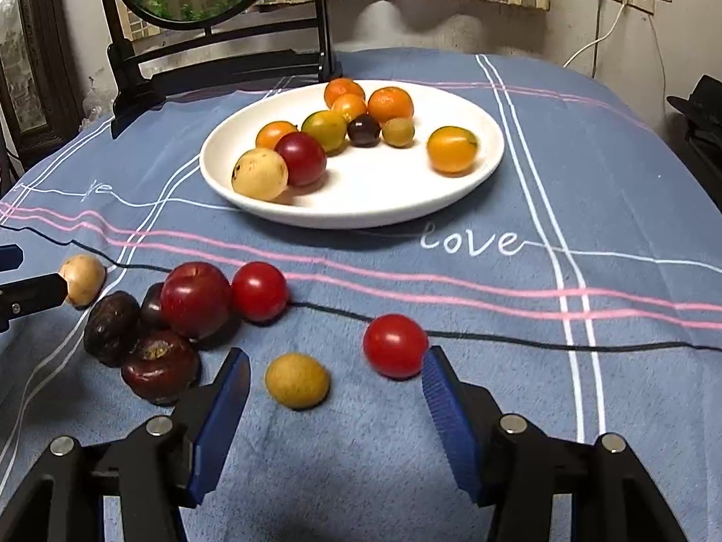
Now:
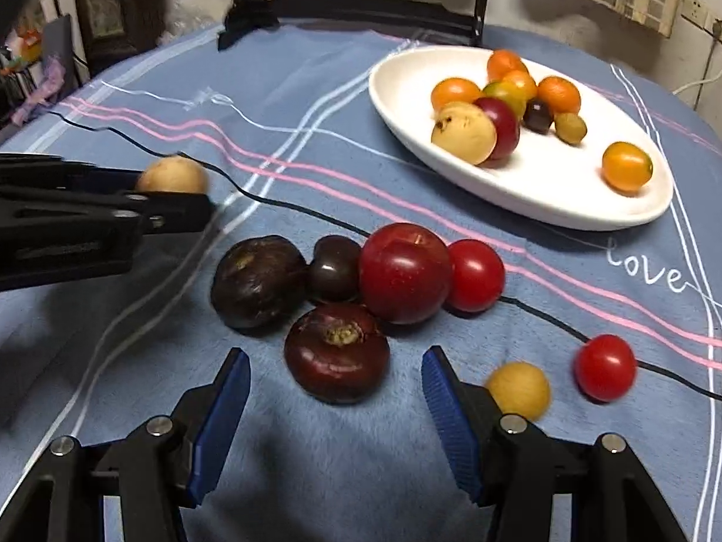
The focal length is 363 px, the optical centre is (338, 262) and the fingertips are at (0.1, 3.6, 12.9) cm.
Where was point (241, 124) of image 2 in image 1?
[118, 206]
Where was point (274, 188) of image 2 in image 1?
[135, 255]
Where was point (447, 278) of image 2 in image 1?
[224, 296]
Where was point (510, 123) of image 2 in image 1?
[313, 150]
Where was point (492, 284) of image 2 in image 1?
[273, 294]
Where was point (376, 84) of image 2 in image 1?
[206, 149]
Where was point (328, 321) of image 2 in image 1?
[148, 344]
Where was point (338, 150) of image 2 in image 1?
[183, 213]
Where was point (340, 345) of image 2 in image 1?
[153, 359]
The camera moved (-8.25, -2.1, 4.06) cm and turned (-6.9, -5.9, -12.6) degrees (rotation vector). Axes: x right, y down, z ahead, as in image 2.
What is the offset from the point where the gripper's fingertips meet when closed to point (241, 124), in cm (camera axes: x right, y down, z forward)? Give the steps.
In image 1: (118, 206)
Lens distortion: too large to triangulate
Depth by eye ≈ 26.6 cm
Right of the camera ≈ -7.8 cm
Down from the camera ≈ -11.0 cm
Offset = (right, down, depth) - fingertips = (-7.8, -11.0, 26.6) - (0.1, 3.6, 12.9) = (-7.9, -14.6, 13.7) cm
Between the fingers? no
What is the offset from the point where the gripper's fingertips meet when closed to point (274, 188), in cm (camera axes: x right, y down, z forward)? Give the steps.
In image 1: (135, 255)
Lens distortion: too large to triangulate
Depth by eye ≈ 21.5 cm
Right of the camera ≈ -3.9 cm
Down from the camera ≈ -4.5 cm
Offset = (right, down, depth) - fingertips = (-3.9, -4.5, 21.5) - (0.1, 3.6, 12.9) = (-4.0, -8.1, 8.6) cm
Between the fingers? no
